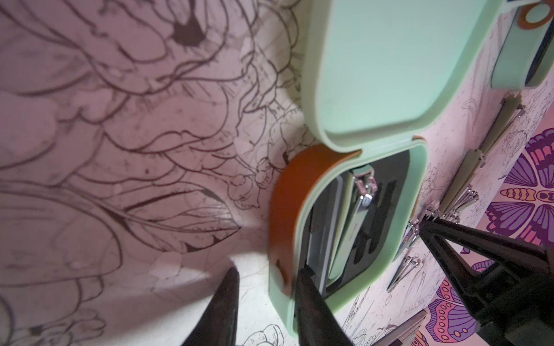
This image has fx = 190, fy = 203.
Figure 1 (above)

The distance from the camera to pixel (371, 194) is 4 inches.
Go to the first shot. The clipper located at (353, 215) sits 4 inches from the camera.
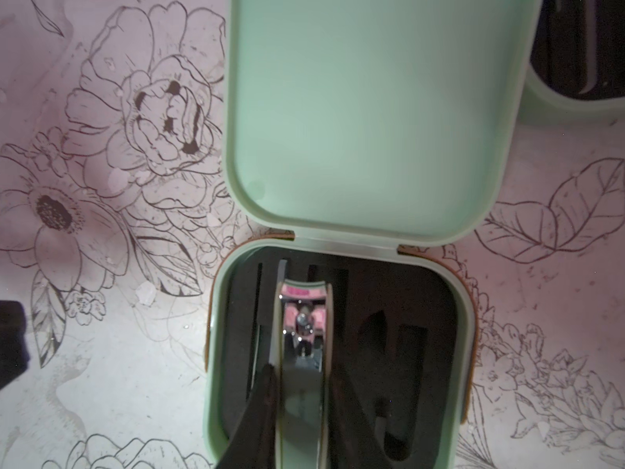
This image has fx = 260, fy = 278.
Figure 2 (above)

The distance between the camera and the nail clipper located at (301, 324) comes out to 3 inches.
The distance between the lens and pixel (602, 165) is 5 inches.
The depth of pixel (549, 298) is 5 inches.
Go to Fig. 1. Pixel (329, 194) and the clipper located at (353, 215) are 1 inch apart.
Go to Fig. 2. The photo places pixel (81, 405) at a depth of 6 inches.
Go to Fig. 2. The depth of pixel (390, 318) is 5 inches.
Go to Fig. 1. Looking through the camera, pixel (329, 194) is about 3 inches away.
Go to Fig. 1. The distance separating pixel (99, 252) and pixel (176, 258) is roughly 1 inch.
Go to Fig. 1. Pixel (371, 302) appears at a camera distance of 9 inches.
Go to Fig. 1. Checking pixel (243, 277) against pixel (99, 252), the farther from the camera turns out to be pixel (243, 277).
